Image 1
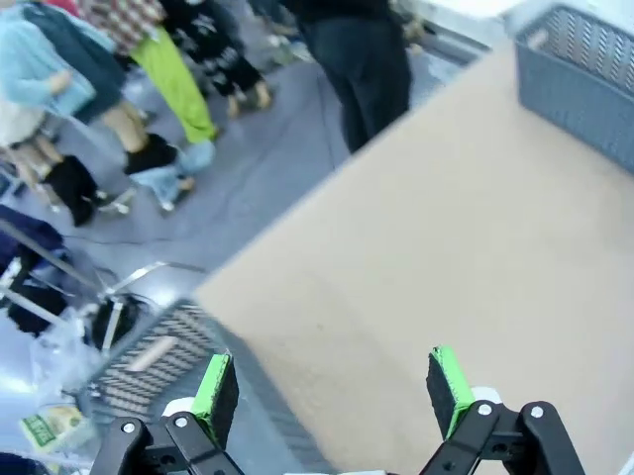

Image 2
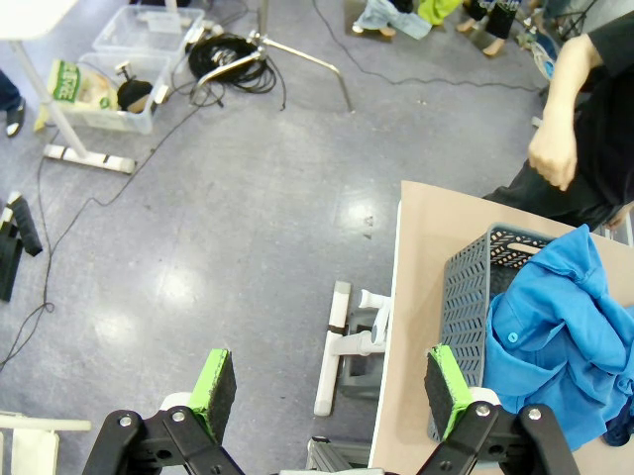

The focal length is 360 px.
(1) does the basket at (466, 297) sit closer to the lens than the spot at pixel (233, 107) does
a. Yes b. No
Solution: a
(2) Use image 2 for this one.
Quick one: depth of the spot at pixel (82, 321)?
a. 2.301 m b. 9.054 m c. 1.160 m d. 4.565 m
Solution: c
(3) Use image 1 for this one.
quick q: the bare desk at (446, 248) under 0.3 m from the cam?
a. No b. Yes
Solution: a
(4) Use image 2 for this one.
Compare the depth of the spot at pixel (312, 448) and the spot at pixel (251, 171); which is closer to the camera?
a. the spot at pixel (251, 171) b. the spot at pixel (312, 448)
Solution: b
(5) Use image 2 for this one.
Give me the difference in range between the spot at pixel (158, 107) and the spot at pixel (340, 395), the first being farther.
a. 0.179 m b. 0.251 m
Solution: b
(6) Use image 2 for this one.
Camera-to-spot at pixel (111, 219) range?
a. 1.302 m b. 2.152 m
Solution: a
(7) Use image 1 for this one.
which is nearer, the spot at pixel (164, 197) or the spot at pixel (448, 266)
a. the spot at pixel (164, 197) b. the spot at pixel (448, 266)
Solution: b
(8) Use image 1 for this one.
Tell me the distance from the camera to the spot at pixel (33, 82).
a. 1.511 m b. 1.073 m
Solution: b
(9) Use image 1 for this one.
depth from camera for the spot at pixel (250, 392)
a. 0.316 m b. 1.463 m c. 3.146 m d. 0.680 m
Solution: a
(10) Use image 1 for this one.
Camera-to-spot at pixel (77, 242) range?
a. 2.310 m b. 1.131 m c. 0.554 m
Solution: a
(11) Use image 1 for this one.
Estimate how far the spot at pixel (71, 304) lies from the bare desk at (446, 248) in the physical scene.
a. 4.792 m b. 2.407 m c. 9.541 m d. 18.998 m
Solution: b
